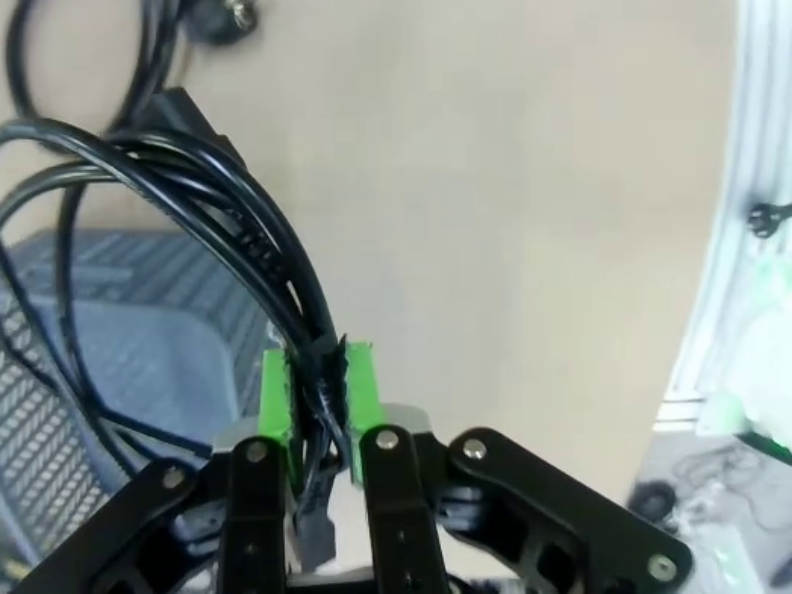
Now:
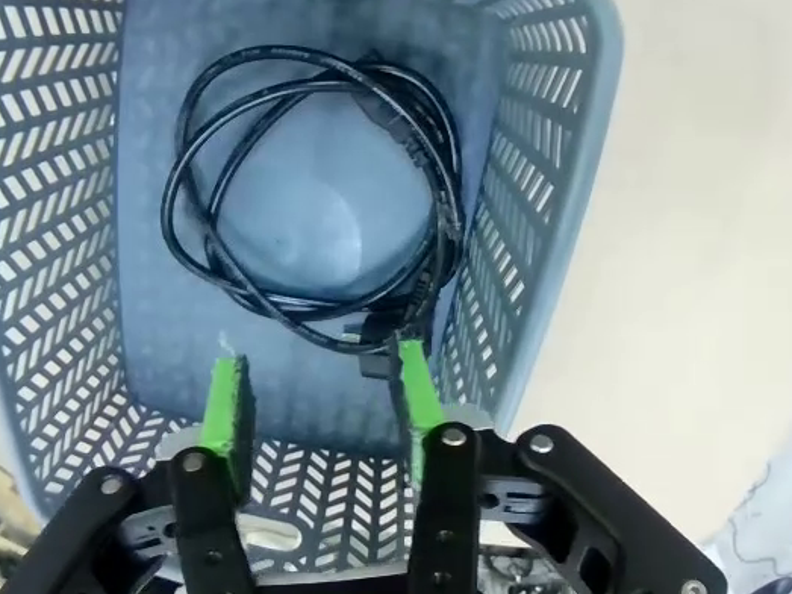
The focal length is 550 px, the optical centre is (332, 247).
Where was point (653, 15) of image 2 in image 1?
[380, 209]
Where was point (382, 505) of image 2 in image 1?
hidden
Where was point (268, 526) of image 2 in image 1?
hidden
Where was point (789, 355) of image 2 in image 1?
[602, 428]
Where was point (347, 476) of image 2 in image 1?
hidden
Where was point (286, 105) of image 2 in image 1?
hidden
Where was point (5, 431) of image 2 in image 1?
[14, 526]
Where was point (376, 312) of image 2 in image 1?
hidden
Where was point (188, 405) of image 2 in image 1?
hidden
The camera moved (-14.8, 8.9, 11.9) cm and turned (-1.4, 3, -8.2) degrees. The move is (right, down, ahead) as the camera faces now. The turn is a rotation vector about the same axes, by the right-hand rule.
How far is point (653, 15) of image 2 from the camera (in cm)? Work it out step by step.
Same point in image 1: (380, 209)
Lens distortion: too large to triangulate
Depth ~ 23.0 cm
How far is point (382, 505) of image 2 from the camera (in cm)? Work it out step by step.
Same point in image 1: hidden, so can't triangulate
Depth ~ 31.8 cm
